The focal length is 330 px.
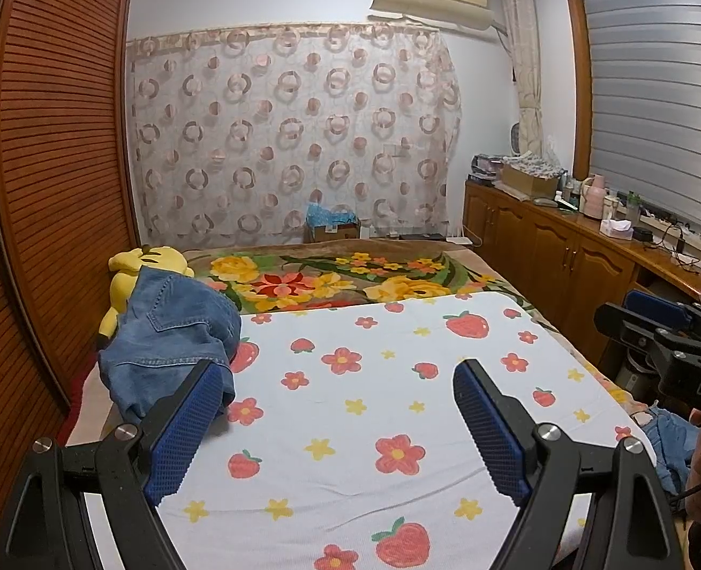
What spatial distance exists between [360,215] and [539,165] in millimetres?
1378

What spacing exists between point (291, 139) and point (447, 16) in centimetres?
154.3

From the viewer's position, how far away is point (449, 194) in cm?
252.3

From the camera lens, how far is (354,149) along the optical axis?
7.381 ft

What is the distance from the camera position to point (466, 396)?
0.108 metres

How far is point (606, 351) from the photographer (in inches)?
49.67

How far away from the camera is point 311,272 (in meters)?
1.409

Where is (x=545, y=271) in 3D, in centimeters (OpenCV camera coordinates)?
(115.1, -7.4, 172.9)

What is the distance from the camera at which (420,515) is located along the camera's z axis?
24.9 cm

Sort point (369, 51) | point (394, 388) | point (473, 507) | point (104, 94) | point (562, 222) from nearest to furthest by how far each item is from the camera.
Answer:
point (473, 507) → point (394, 388) → point (104, 94) → point (562, 222) → point (369, 51)

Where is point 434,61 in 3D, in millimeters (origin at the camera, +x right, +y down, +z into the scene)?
(644, -1667, 2045)

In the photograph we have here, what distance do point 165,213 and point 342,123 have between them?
1438 mm

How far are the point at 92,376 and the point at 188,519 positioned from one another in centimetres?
67.6

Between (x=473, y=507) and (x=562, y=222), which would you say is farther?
(x=562, y=222)

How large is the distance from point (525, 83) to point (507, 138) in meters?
0.539

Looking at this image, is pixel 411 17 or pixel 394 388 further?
pixel 411 17

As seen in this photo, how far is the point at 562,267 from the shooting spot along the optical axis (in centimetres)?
159.1

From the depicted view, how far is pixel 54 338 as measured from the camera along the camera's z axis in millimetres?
619

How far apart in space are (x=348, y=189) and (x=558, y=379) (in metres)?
2.136

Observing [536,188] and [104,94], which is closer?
[104,94]

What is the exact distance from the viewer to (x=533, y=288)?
184.3 centimetres

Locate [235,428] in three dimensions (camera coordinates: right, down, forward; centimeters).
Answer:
(-12.9, 16.3, 33.8)

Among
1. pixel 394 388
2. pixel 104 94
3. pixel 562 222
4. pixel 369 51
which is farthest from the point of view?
pixel 369 51
